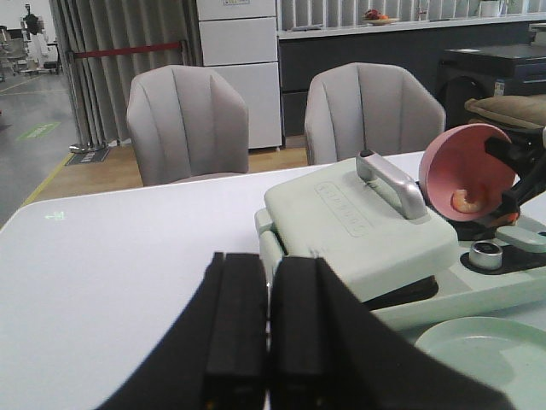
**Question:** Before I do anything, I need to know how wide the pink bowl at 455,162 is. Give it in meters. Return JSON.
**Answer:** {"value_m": 0.116}

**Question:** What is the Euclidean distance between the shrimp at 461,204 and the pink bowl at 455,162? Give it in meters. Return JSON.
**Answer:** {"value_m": 0.056}

